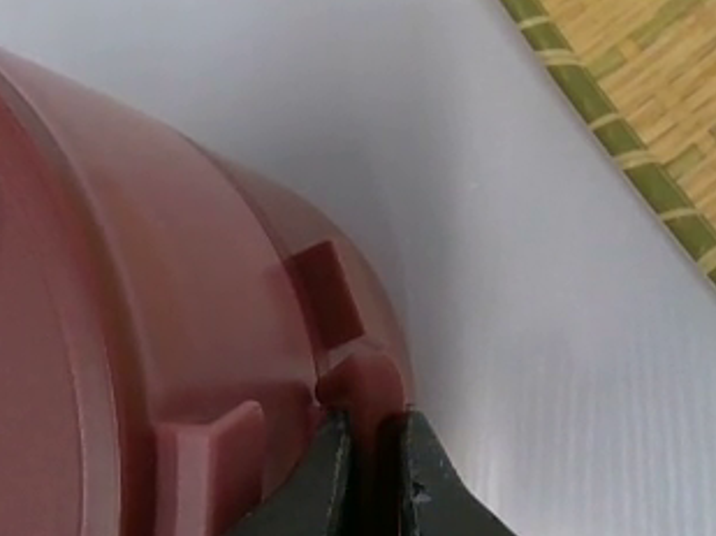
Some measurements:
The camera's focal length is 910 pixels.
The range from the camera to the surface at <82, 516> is 0.109 m.
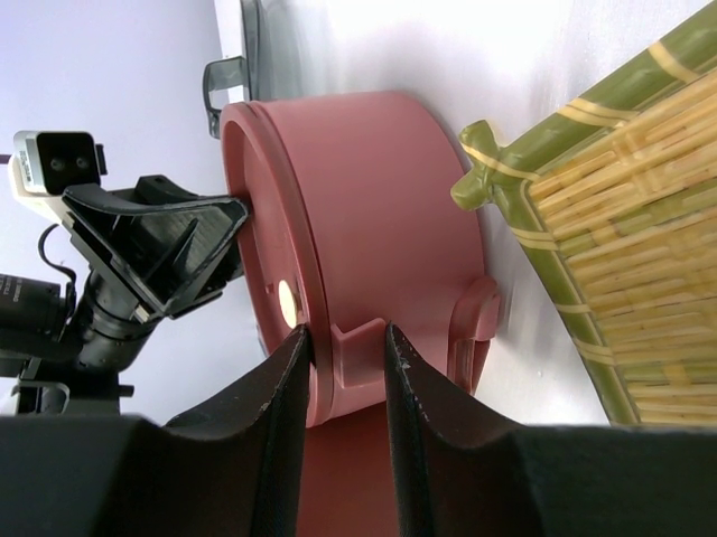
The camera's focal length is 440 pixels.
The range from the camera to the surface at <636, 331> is 0.100 m.
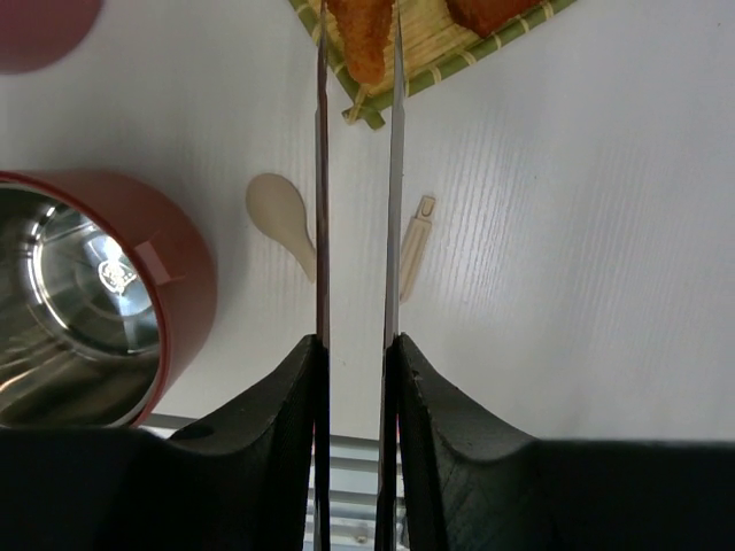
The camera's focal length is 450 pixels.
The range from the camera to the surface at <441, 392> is 0.098 m.
